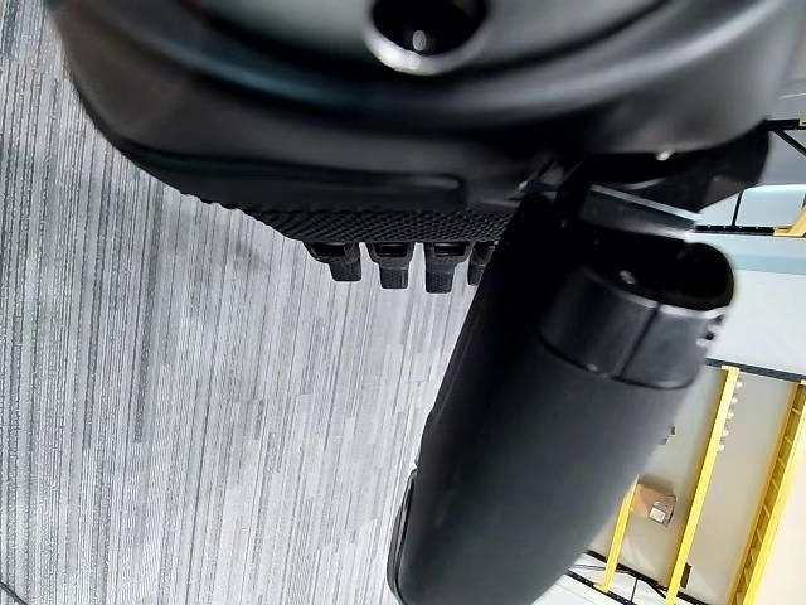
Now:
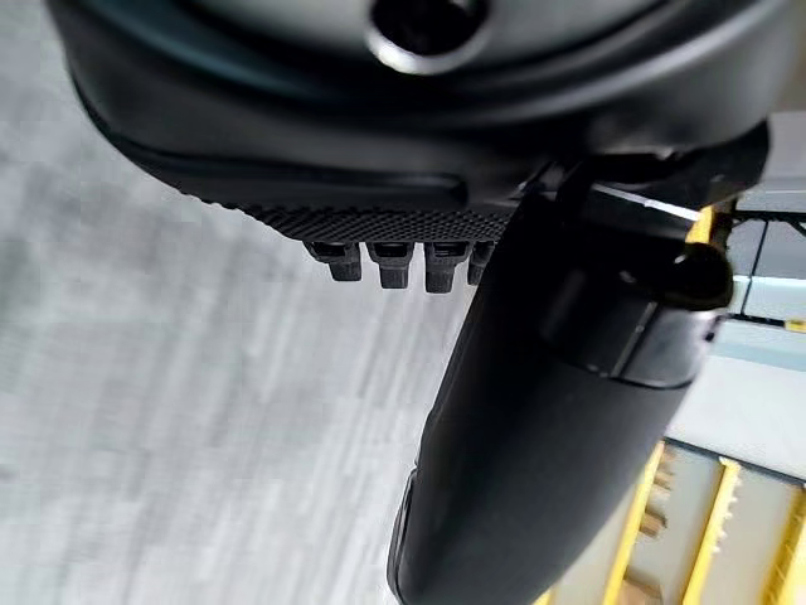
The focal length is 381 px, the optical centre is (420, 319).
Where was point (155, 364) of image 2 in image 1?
[257, 329]
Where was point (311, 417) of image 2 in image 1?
[368, 364]
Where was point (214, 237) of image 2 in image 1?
hidden
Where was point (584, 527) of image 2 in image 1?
on the gripper
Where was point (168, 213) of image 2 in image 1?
hidden
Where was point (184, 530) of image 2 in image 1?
[289, 458]
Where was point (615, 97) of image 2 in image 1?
on the gripper
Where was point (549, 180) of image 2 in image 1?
on the gripper
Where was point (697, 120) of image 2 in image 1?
on the gripper
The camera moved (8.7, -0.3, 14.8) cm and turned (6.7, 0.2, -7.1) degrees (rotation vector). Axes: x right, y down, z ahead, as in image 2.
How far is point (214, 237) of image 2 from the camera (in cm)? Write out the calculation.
Match in image 1: hidden, so can't triangulate
Estimated depth ~ 63.1 cm
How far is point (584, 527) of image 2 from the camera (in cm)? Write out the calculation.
Match in image 1: it moves with the camera, so can't triangulate
Estimated depth ~ 6.0 cm
